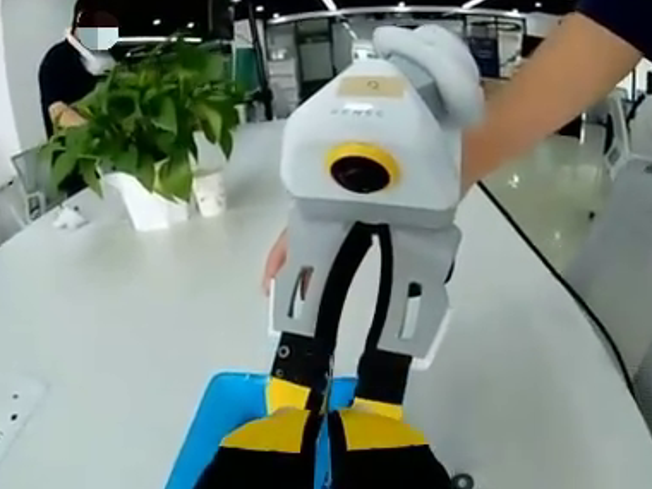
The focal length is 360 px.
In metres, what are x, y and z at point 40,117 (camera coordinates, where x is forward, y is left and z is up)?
(2.082, 2.269, 1.023)

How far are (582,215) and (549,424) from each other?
2557mm

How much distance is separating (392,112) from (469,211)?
1.602 feet

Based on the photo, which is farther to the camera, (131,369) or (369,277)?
(369,277)

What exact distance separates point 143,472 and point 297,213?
0.752 feet

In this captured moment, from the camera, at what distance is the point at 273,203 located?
671 millimetres

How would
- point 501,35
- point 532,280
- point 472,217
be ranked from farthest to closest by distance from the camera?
point 501,35 > point 472,217 > point 532,280

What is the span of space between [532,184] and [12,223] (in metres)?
4.176

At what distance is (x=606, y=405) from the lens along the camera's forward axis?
21.0 centimetres

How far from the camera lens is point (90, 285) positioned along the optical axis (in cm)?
46.3

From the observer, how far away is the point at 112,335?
1.179 feet

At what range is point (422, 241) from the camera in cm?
16.5

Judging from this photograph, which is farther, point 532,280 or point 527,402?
point 532,280

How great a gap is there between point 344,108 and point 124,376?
0.328 meters

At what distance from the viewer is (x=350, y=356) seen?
317 mm

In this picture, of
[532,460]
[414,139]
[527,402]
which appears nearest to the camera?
[414,139]

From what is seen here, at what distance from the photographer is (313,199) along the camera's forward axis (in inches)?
6.41

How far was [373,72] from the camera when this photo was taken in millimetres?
132

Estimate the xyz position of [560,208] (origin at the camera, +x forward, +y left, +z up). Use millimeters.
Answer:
(2268, -1737, 270)

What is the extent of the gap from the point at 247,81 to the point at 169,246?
133.6cm

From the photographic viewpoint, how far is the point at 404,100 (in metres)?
0.120

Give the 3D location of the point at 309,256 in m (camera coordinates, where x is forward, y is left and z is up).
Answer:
(0.174, 0.008, -0.006)
